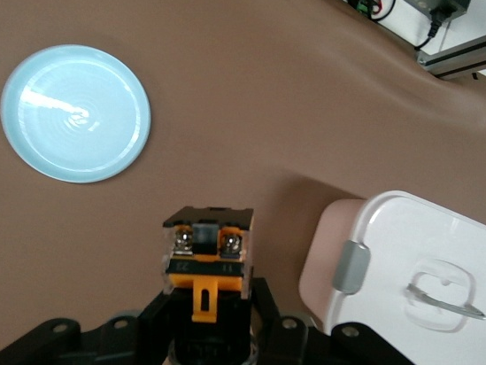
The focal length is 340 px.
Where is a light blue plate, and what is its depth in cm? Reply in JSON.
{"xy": [75, 107], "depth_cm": 47.3}
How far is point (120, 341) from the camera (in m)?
0.10
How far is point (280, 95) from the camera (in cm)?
56.3
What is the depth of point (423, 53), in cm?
63.2
